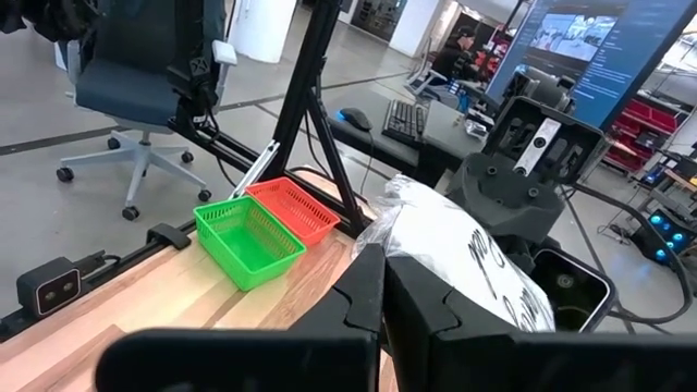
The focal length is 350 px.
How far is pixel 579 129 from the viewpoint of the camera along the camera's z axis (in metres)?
0.22

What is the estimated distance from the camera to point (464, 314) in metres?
0.06

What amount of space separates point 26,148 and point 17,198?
1.330ft

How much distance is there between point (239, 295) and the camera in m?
0.51

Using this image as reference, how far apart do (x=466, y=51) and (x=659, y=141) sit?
284.7 centimetres

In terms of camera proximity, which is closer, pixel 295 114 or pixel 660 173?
pixel 295 114

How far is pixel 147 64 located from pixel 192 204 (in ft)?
2.32

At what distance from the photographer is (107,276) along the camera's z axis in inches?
17.85

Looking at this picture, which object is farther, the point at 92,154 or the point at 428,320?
the point at 92,154

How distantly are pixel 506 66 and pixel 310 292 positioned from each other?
1122mm

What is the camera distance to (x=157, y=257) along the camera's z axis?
1.668 feet

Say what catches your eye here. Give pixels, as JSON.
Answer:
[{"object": "packet", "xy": [468, 261]}]

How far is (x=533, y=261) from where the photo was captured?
0.23 metres

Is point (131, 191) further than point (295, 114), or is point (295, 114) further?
point (131, 191)

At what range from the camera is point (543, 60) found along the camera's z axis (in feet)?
3.42

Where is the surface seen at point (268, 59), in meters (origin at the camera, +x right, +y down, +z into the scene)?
(-1.027, -1.772, 4.522)

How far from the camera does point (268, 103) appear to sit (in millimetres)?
3524

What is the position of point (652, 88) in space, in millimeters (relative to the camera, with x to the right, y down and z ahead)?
(4021, -1437, 4630)
